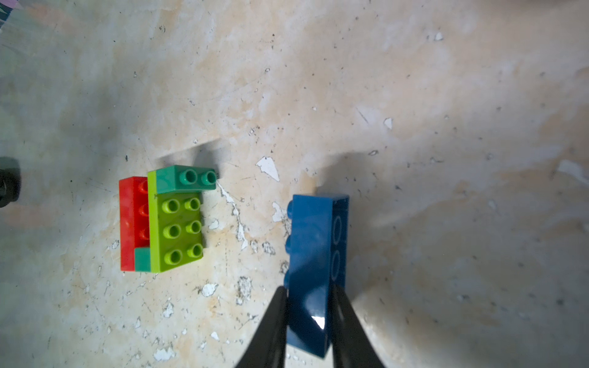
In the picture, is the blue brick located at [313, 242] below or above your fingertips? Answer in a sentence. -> The blue brick located at [313, 242] appears above the fingertips in the picture.
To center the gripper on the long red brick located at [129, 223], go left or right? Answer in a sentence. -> With the gripper as reference, the long red brick located at [129, 223] sits to the left.
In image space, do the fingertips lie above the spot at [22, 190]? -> No.
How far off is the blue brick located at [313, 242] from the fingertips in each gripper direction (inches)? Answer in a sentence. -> For the jaws to reach the blue brick located at [313, 242], they need to travel 0.1 inches right, 1.1 inches up and 0.2 inches forward.
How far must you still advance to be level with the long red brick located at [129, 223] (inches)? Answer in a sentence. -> To be level with the long red brick located at [129, 223], the gripper must still advance 2.1 inches.
